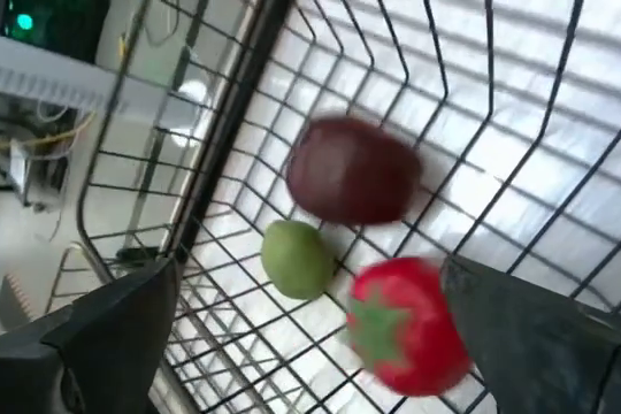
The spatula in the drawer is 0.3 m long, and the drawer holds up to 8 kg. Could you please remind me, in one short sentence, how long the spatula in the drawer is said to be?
The spatula in the drawer is 0.3 m long.
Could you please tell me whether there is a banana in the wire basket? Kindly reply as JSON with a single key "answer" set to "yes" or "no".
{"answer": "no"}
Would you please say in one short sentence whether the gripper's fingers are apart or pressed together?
The gripper's fingers are apart.
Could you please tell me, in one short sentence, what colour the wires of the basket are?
The wires of the basket are black.
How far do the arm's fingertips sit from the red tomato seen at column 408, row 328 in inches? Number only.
3.4
